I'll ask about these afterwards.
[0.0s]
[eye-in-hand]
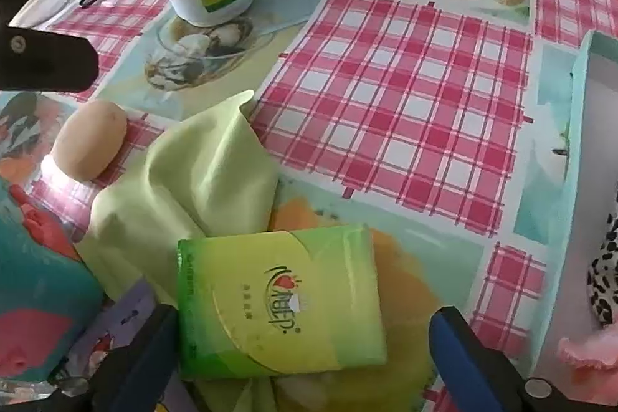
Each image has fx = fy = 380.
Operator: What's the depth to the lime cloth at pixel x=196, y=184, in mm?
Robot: 164 mm.
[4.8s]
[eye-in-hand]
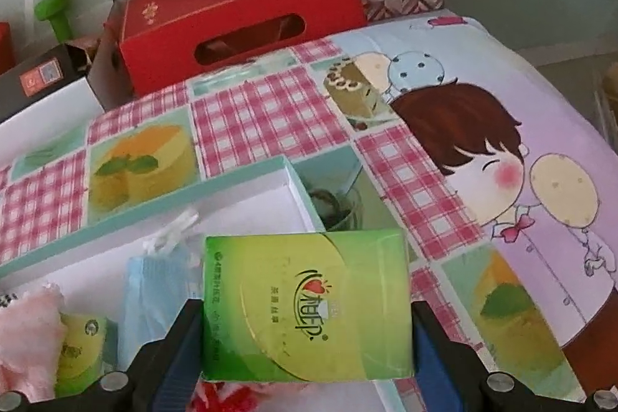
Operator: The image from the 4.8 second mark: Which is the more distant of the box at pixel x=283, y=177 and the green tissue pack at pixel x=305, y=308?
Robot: The box.
